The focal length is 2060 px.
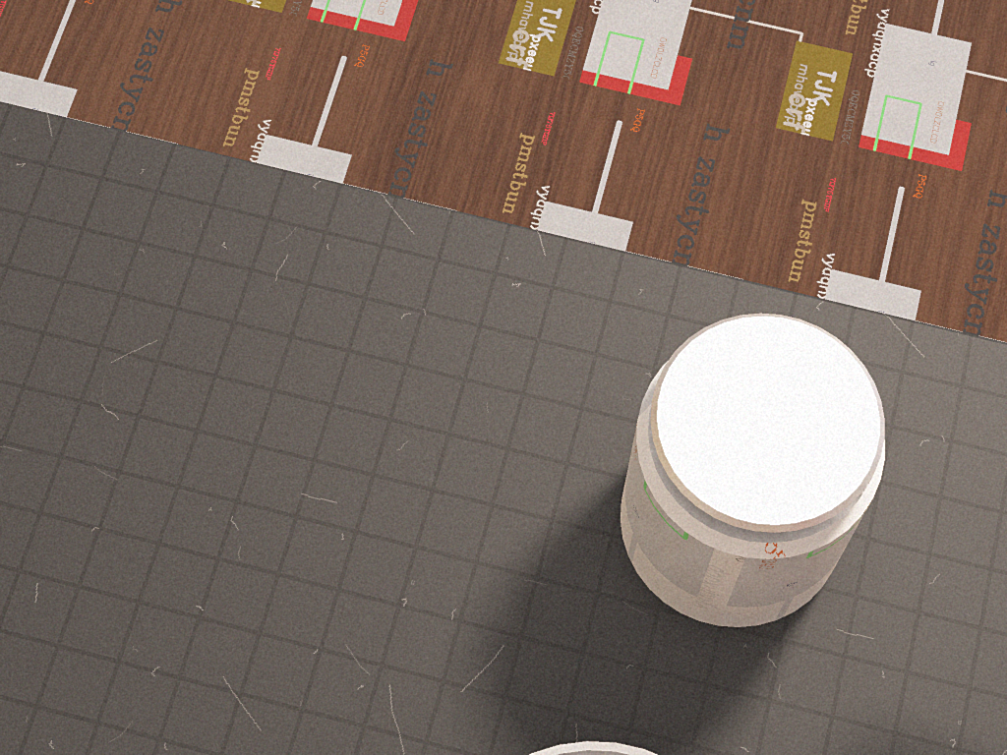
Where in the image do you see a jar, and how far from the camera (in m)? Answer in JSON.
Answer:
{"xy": [750, 469], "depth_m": 0.659}

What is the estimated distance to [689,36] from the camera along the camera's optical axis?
1754mm

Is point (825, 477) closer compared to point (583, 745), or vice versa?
point (825, 477)

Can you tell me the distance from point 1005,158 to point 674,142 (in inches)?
10.84

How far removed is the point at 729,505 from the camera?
654mm

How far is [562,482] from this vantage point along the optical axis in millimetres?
773

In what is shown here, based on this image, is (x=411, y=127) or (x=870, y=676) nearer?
(x=870, y=676)

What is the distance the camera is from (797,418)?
2.183 feet

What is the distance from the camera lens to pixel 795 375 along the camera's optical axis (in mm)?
671

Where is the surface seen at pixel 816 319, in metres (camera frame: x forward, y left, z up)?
(0.799, -0.121, 0.022)

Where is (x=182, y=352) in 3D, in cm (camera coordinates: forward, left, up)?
(79.1, 12.3, 1.0)

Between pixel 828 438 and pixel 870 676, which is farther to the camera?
pixel 870 676

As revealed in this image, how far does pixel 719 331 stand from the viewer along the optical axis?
26.63 inches

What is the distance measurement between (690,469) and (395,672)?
15.2 cm

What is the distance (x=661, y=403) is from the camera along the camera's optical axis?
2.187 feet

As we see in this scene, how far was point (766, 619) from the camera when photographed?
742mm

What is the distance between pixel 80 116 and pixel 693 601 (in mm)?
1116
